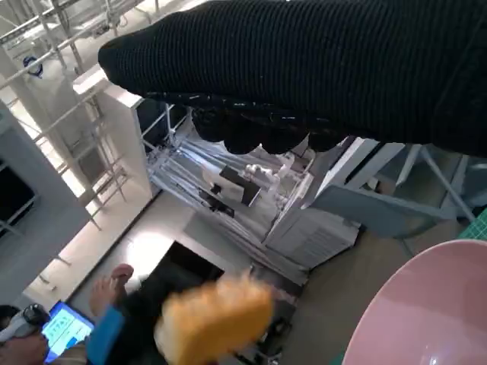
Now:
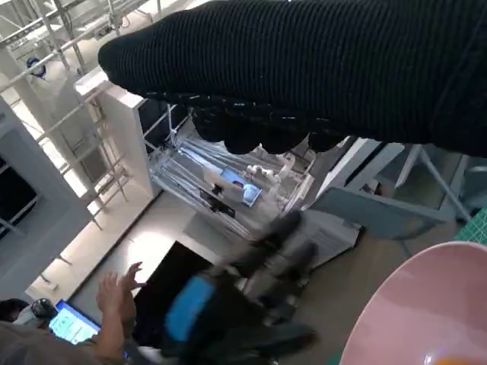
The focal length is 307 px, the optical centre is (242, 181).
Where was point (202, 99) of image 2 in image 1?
on the gripper
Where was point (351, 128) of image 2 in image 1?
on the gripper
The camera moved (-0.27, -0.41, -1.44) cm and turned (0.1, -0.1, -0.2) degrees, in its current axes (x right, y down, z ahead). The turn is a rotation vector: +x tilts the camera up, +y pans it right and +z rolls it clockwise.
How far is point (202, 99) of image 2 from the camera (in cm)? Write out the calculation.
In image 1: it moves with the camera, so can't triangulate
Estimated depth ≈ 9.6 cm
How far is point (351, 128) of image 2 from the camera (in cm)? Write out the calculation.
In image 1: it moves with the camera, so can't triangulate
Estimated depth ≈ 8.6 cm
